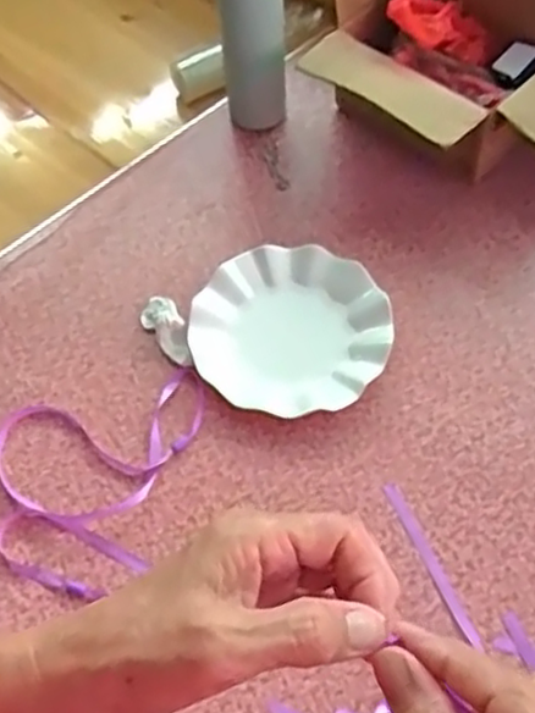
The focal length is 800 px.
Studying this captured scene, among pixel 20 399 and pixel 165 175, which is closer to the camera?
pixel 20 399

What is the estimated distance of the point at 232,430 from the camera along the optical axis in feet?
2.318

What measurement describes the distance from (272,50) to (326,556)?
0.625 metres

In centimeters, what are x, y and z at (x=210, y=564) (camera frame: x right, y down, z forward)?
(-2.1, 7.7, 29.7)

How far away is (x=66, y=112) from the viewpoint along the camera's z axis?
3.592ft

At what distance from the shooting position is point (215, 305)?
755 millimetres

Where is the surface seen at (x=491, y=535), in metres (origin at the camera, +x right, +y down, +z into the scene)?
(0.183, 0.146, 0.647)

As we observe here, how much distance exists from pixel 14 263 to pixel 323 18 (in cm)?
49.3

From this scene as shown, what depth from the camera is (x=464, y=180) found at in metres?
0.835

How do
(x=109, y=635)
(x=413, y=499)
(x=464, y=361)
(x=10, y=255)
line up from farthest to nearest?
(x=10, y=255) → (x=464, y=361) → (x=413, y=499) → (x=109, y=635)

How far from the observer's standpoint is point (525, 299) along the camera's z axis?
2.519 ft

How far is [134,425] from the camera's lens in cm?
71.6

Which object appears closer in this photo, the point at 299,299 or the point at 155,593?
the point at 155,593

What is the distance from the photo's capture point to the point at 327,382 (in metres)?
0.712

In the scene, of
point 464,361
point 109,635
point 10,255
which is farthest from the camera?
point 10,255

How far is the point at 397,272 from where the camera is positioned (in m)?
0.791

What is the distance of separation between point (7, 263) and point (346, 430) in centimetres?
38.3

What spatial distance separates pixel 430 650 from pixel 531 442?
1.442 ft

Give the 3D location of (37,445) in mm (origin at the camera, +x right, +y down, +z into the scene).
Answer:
(-202, 78, 712)

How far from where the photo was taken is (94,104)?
109.3 centimetres

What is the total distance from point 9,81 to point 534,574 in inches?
35.55

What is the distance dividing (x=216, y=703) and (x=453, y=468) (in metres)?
0.268
